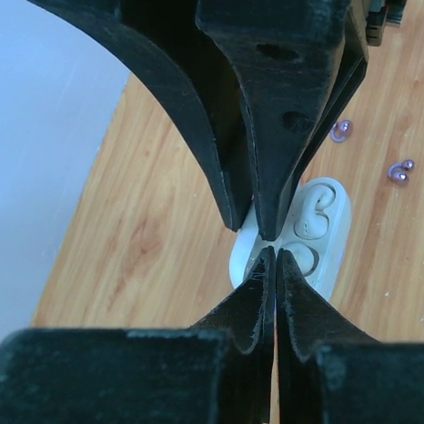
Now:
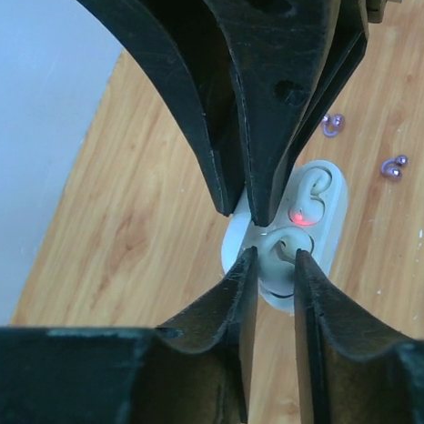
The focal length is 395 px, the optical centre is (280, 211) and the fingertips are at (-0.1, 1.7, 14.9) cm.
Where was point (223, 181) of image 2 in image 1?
[232, 199]
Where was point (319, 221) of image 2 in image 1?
[324, 235]
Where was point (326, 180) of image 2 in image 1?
[330, 196]
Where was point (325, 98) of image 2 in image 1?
[328, 119]
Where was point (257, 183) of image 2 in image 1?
[265, 201]
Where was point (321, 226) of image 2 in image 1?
[326, 239]
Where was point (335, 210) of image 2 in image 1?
[339, 224]
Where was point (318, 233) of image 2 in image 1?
[322, 246]
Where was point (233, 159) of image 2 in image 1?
[242, 178]
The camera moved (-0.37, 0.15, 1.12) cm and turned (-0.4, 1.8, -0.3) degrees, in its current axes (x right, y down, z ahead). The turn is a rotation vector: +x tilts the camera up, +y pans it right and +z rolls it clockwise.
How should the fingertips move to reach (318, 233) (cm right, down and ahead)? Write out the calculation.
Match in image 1: (322, 246)
Lens distortion: too large to triangulate
Depth ≈ 15.9 cm
Right of the camera = (x − centre x) × depth ÷ focal length = (318 − 280) × 15.9 ÷ 395 = 1.5 cm
Down from the camera = (y − centre y) × depth ÷ focal length = (233 − 211) × 15.9 ÷ 395 = 0.9 cm
Offset = (right, down, depth) − fingertips = (1.5, 0.9, 15.9) − (-0.1, 1.7, 14.9) = (1.6, -0.8, 1.0) cm
Would the fingertips close on that exact spot? maybe
